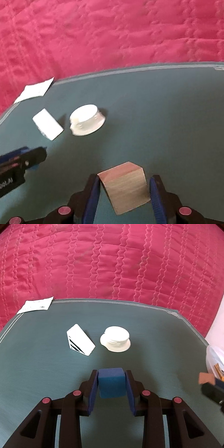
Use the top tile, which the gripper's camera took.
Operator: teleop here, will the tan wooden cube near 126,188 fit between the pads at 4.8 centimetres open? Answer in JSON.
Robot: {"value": true}
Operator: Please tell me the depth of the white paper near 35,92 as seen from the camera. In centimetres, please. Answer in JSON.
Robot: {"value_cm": 50.3}
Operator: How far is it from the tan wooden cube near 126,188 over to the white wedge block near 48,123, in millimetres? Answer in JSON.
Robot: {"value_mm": 239}
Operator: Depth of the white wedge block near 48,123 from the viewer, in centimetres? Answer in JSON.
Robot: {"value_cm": 29.5}
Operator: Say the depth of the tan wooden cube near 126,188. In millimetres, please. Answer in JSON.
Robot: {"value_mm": 114}
